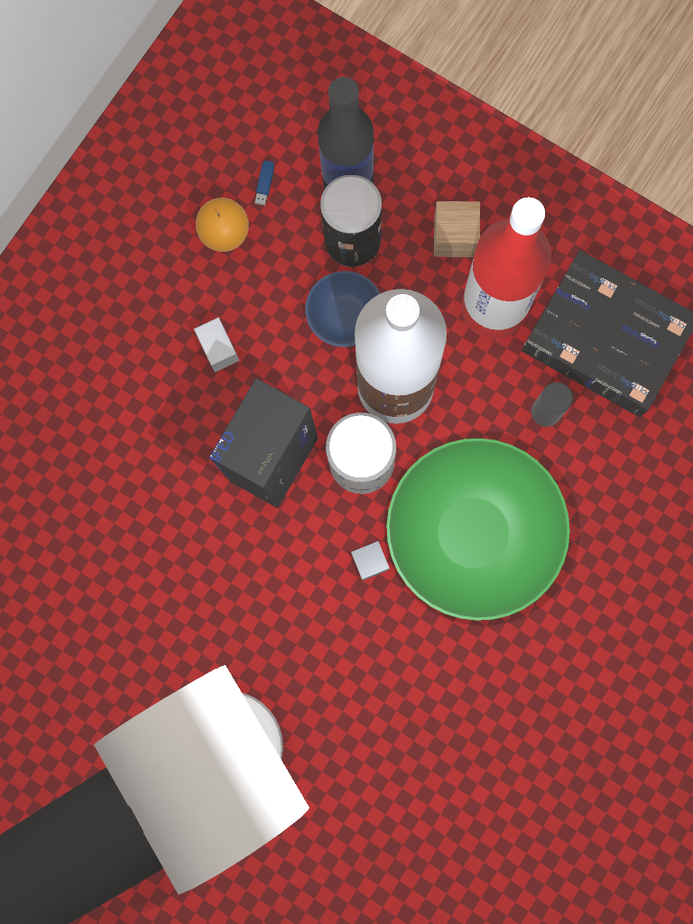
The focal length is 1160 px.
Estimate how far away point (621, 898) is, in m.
1.25
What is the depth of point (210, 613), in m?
1.30
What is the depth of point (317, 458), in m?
1.33
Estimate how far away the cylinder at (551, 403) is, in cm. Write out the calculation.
Actual size: about 3.3 cm
Edge pixels: (540, 394), (563, 414)
Apparent size = sqrt((563 - 540)^2 + (414 - 394)^2) = 30 px
Depth = focal length * actual size / apparent size = 1160 * 3.3 / 30 = 127.6 cm
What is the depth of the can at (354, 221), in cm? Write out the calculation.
Actual size: about 6.3 cm
Edge pixels: (322, 221), (381, 221)
Apparent size = 381 - 322 = 59 px
Depth = focal length * actual size / apparent size = 1160 * 6.3 / 59 = 123.9 cm
